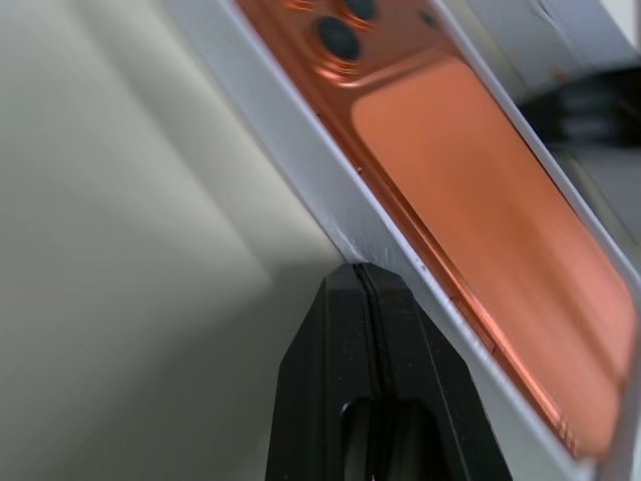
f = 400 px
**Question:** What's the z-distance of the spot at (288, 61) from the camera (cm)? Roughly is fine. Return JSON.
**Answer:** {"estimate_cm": 9}

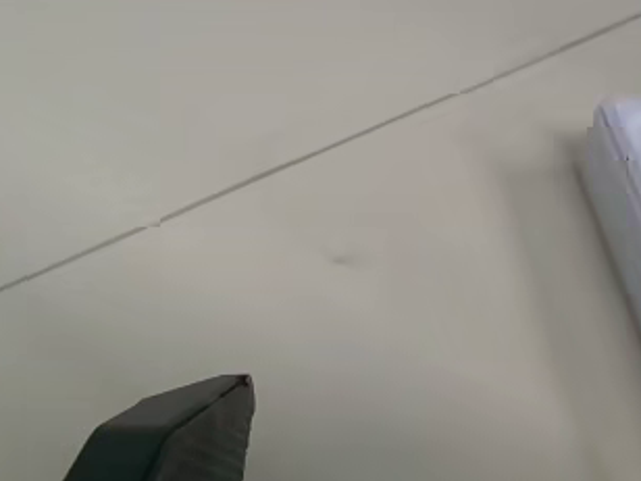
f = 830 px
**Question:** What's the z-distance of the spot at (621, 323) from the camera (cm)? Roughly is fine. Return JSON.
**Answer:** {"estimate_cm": 21}

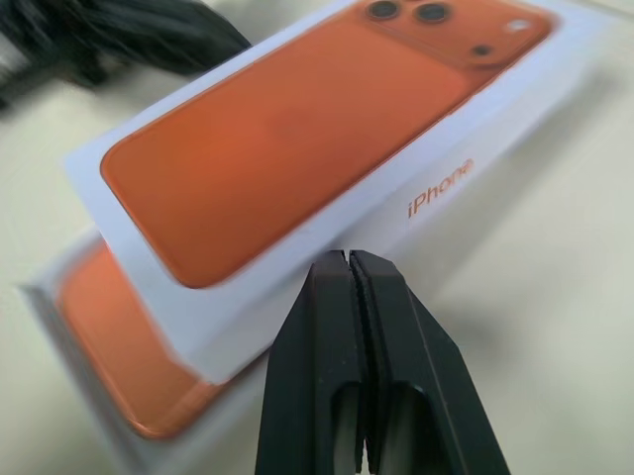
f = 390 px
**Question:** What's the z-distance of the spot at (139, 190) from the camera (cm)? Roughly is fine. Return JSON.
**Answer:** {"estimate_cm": 11}

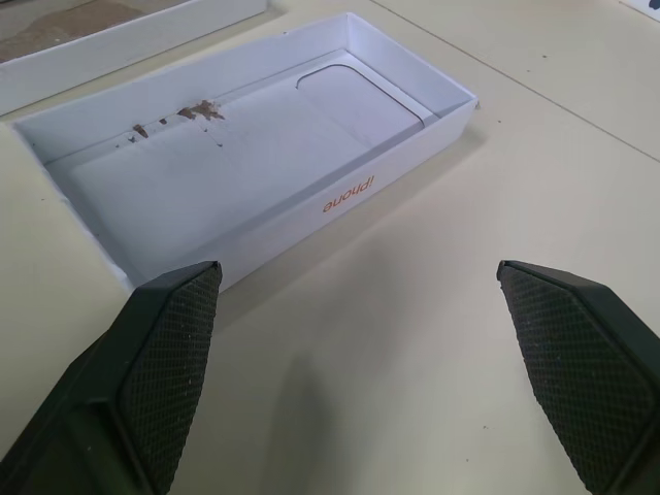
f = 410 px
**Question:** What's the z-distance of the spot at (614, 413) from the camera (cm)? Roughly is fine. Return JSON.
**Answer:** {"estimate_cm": 6}

